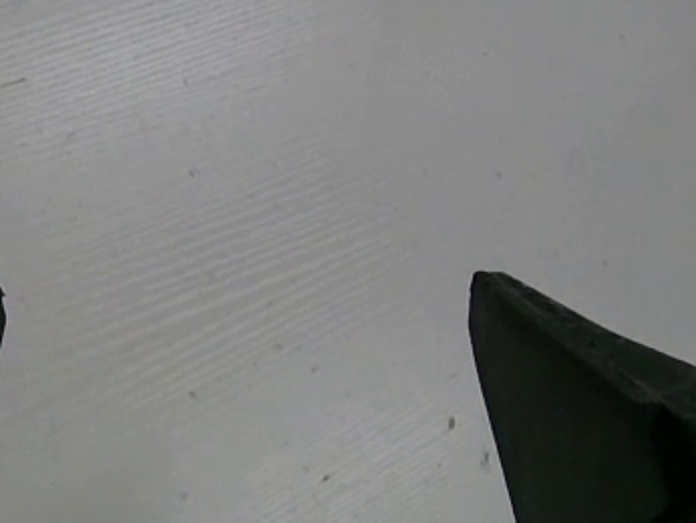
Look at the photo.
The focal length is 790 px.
* **the spot at (x=171, y=57) camera distance:** 33.1 centimeters
* **depth of the spot at (x=161, y=379):** 32.6 centimeters
* **camera range to the spot at (x=359, y=425):** 37.1 centimeters
